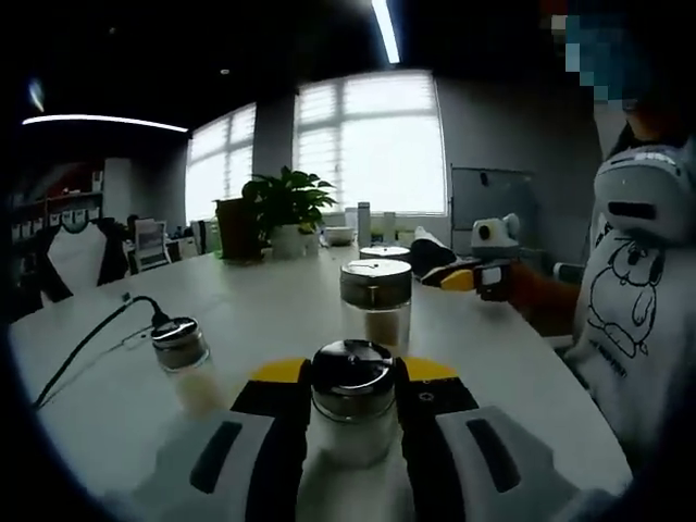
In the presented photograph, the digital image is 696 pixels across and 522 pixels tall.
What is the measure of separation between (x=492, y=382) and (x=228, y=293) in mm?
525

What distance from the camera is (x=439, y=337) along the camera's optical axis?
0.29 meters

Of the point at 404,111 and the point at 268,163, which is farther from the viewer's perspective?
the point at 268,163

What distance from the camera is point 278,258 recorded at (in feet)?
2.92

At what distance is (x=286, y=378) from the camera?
78 millimetres

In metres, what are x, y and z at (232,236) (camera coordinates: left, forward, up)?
(0.522, 0.872, 0.092)

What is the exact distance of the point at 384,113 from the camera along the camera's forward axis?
7.255 ft

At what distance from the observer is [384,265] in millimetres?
175

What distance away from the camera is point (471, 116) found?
6.242 ft

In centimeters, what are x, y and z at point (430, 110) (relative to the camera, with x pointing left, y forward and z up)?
(-84.1, 206.8, 165.2)

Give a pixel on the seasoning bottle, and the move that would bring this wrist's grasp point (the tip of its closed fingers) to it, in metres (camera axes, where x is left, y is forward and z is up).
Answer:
(353, 404), offset (-0.002, -0.036, -0.015)

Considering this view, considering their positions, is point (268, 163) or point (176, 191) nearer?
point (268, 163)

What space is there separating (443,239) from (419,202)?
468 millimetres

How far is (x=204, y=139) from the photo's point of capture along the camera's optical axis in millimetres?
2949

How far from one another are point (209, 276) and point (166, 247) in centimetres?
252.1

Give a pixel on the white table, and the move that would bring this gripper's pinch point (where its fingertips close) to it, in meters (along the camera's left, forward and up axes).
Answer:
(271, 305), offset (0.157, 0.286, -0.039)

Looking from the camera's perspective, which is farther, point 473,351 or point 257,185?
point 257,185

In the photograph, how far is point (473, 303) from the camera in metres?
0.39

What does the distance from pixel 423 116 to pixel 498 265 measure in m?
2.49
